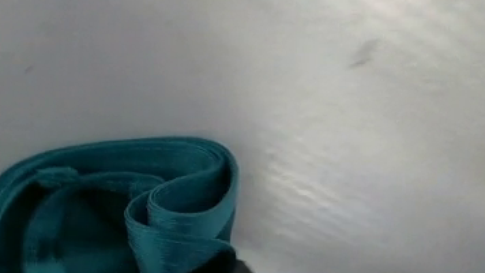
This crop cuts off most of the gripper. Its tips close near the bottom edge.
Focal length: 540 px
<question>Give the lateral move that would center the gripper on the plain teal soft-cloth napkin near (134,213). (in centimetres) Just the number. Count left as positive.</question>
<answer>1.0</answer>
